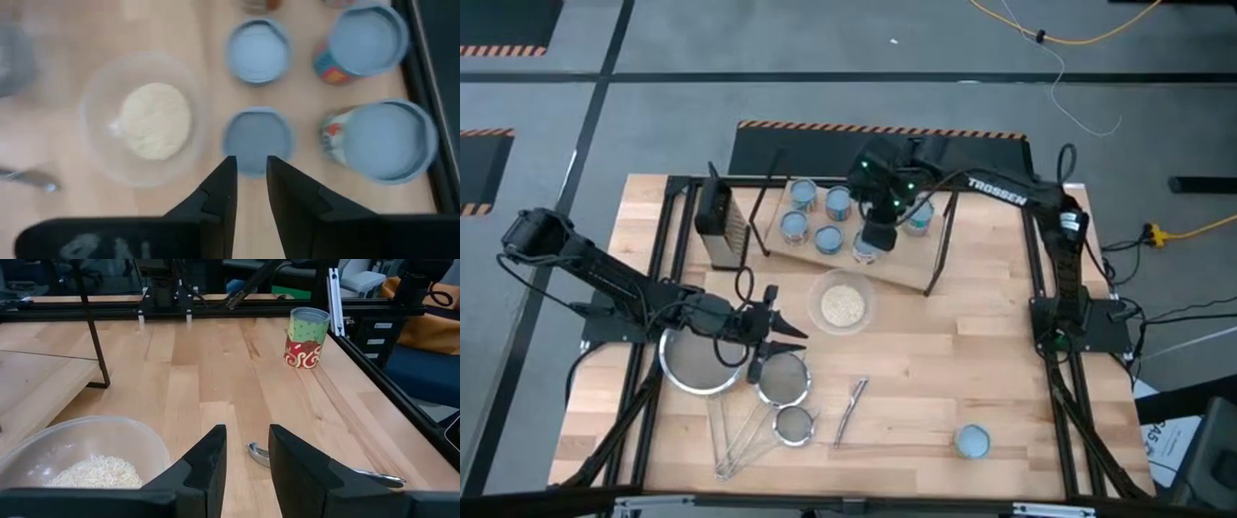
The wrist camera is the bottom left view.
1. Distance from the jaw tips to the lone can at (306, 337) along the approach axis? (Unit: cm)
32.4 centimeters forward.
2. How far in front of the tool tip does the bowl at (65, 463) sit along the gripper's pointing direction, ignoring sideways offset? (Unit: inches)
I'd say 5.0 inches.
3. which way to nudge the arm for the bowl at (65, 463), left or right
Left for the bowl at (65, 463).
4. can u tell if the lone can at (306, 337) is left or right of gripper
Going by the photo, right.
